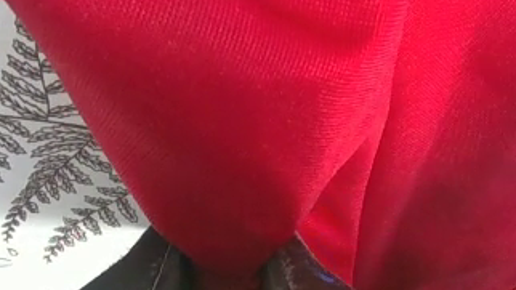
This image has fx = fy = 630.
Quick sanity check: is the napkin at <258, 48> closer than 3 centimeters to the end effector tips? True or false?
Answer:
False
